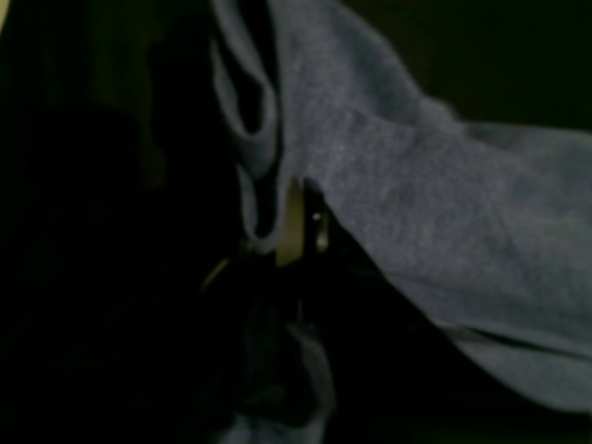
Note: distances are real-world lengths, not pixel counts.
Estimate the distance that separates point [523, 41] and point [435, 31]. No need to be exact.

roughly 0.06 metres

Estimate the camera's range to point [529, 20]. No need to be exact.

roughly 0.21 metres

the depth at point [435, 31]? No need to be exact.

roughly 0.19 metres

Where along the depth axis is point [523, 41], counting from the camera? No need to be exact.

roughly 0.20 metres

